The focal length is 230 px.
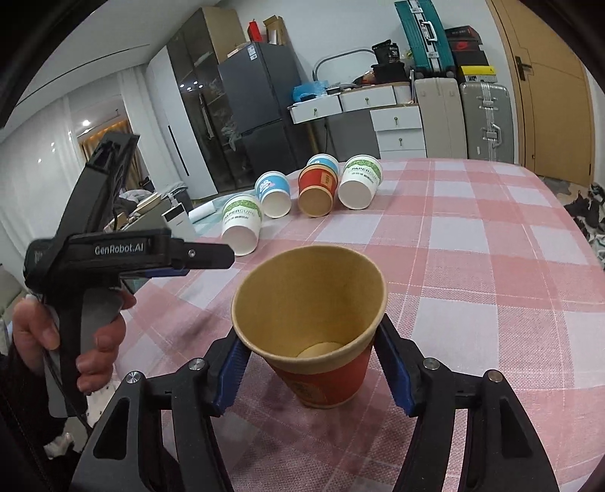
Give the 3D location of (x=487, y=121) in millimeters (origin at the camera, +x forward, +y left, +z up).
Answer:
(973, -1139, 898)

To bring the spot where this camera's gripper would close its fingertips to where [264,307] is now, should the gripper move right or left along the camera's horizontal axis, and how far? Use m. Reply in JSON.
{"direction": "left", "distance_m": 0.028}

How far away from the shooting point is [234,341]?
0.09m

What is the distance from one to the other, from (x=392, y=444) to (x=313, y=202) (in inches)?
13.11

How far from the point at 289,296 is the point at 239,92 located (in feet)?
7.36

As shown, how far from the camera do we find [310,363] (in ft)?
0.26

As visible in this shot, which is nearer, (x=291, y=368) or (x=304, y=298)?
(x=291, y=368)

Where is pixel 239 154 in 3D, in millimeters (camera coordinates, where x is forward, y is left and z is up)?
(2251, 783, 1145)

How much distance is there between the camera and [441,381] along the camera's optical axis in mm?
63

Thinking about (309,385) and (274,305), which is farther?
(274,305)

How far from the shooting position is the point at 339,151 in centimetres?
218.4

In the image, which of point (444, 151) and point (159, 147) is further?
point (159, 147)

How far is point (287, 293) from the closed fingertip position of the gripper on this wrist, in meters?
0.02

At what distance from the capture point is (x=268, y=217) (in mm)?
440

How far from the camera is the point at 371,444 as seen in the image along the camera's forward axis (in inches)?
4.11

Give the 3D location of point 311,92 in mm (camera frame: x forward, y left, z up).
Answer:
(1589, 6, 1409)

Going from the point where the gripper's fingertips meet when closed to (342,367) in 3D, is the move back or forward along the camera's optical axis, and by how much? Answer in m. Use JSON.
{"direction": "back", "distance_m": 0.042}

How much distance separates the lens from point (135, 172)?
11.221 ft

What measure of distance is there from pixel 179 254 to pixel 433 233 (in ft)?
0.88

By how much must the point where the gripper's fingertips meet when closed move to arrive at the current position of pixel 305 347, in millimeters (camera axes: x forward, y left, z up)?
(29, 6, -26)

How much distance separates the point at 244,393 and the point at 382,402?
0.11 metres

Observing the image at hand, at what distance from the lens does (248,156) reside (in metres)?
2.06

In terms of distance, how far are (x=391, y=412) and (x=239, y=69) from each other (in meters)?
2.34

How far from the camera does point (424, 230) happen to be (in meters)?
0.27

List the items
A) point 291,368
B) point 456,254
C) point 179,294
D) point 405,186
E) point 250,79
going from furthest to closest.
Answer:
point 250,79 → point 405,186 → point 179,294 → point 456,254 → point 291,368

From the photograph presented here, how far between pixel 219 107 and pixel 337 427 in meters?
2.72

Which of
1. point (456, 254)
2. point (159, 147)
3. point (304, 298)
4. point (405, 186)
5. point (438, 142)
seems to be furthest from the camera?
point (159, 147)
